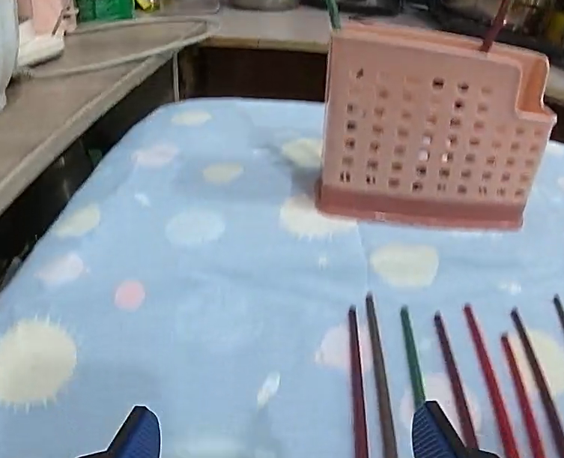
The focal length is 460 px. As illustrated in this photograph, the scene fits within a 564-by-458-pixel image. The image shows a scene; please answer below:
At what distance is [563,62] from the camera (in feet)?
2.788

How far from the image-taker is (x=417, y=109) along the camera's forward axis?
31.2 cm

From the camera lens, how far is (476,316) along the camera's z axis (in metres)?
0.282

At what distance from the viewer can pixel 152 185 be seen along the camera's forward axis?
15.60 inches

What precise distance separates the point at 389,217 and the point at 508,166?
10.7 cm

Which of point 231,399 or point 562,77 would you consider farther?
point 562,77

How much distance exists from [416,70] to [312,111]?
26.0cm

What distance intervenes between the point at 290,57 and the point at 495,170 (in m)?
0.580

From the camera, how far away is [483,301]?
293mm

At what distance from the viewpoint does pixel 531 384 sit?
0.781 feet

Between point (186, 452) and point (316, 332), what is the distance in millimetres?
106

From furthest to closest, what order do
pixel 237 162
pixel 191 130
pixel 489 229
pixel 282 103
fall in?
1. pixel 282 103
2. pixel 191 130
3. pixel 237 162
4. pixel 489 229

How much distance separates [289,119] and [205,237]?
0.771ft

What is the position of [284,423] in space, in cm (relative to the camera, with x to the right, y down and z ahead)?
(0.1, 9.8, 21.9)

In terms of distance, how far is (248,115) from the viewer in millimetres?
531

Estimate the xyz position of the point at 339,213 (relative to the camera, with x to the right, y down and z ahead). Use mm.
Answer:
(46, -13, 369)

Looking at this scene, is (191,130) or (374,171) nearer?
(374,171)

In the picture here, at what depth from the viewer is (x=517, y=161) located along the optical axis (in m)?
0.335

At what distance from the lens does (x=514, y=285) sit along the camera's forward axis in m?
0.308

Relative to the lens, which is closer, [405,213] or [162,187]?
[405,213]

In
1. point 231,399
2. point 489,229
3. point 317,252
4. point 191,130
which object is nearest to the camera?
point 231,399

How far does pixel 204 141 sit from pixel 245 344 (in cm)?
27.0

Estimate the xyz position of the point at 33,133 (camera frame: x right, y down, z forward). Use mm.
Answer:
(-213, -88, 351)
